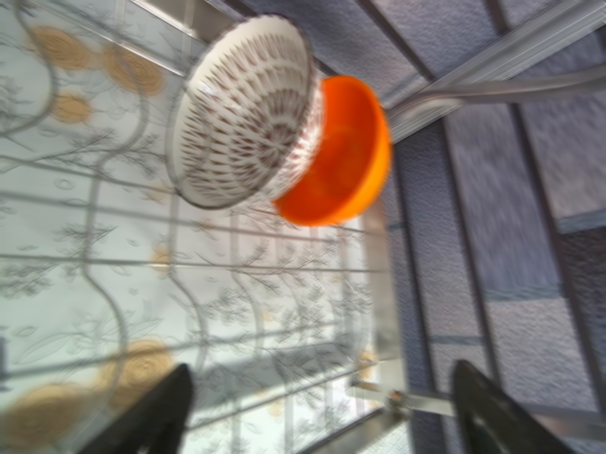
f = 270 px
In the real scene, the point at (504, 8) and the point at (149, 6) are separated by 36.4 cm, point to point.
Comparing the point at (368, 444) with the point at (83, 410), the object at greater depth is the point at (368, 444).
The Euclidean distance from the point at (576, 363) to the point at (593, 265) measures 9.9 cm.
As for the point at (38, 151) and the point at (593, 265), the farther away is the point at (593, 265).
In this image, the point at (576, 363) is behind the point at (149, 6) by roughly 8.2 cm.
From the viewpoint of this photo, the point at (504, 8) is 29.0 cm away.
